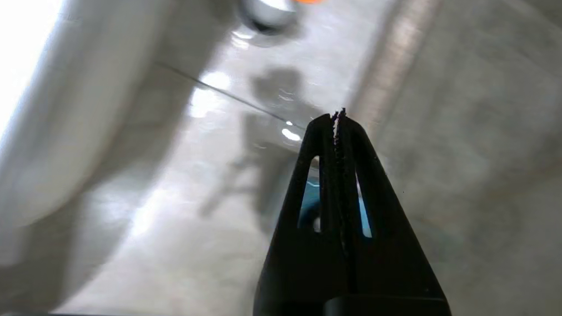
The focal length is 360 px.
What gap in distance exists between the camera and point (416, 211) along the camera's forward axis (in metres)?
0.62

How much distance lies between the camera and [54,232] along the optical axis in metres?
0.56

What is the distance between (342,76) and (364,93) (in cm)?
4.9

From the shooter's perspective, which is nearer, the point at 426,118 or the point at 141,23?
the point at 141,23

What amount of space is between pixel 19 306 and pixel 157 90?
1.311ft

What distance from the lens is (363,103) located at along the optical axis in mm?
551

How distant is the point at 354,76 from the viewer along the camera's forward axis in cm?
58.5

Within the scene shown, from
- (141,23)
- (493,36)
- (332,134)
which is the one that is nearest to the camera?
(332,134)

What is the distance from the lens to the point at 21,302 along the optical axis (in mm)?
577

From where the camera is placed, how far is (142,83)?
536mm

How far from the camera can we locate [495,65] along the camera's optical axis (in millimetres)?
600

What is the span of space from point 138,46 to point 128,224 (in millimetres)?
270

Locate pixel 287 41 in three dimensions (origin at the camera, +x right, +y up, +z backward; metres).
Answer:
(0.011, 0.184, -0.562)

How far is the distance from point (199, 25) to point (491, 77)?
1.630ft

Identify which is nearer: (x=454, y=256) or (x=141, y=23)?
(x=141, y=23)

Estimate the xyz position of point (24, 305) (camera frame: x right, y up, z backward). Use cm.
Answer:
(-39.7, -22.7, -58.0)

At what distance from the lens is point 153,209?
57.5 centimetres

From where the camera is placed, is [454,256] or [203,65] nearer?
[203,65]

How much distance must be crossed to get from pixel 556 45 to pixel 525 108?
0.13m

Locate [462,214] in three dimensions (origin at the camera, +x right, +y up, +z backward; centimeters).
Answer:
(33.0, -10.1, -63.9)

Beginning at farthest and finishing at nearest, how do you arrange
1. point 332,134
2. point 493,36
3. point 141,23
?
point 493,36 → point 141,23 → point 332,134

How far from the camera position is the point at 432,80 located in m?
0.58

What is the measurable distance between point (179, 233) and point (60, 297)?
0.21 m
